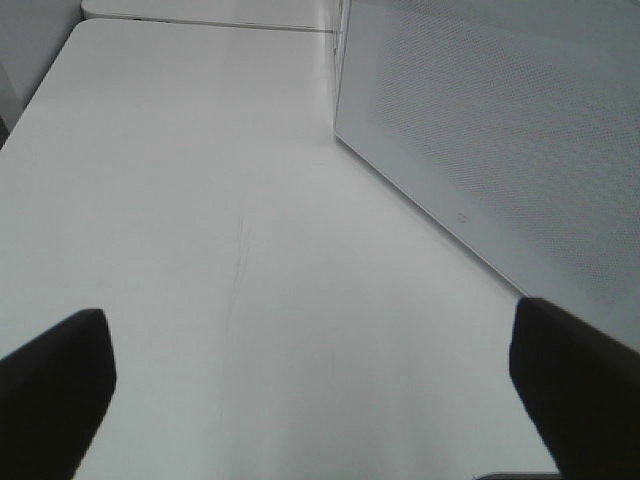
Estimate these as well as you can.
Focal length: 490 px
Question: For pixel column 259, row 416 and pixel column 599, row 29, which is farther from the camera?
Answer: That's pixel column 259, row 416.

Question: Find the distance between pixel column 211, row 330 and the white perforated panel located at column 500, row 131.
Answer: My estimate is 27.3 cm.

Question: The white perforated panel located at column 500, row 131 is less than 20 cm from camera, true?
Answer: No

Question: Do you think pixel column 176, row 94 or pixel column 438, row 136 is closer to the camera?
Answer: Pixel column 438, row 136, I think.

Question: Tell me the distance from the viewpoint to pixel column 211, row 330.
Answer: 39.8 cm, roughly.

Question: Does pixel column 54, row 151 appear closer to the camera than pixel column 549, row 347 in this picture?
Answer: No

